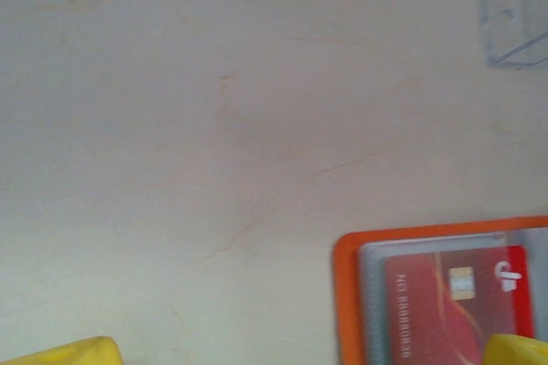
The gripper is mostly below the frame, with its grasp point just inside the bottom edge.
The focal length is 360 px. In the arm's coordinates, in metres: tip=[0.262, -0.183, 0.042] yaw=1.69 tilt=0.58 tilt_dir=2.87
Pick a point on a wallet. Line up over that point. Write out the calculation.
Wallet: pixel (342, 322)
Going straight down, the gripper lands at: (280, 332)
Gap right in the image: about 0.021 m
Gap up in the image: about 0.002 m
Image right, in the arm's axes = (cos(yaw), sin(yaw)) = (cos(1.69), sin(1.69)) = (-0.119, 0.993)
Image up, in the arm's axes = (-sin(yaw), cos(yaw)) = (-0.993, -0.119)
Move = gap right * image right + gap up * image up = 0.021 * (-0.119, 0.993) + 0.002 * (-0.993, -0.119) = (-0.004, 0.021) m
Target = tip + move = (0.262, -0.183) + (-0.004, 0.021) = (0.258, -0.162) m
Distance to move = sqrt((-0.004)^2 + 0.021^2) = 0.021 m
Lined up already (within 0.02 m)? 0.021 >= 0.02, so no
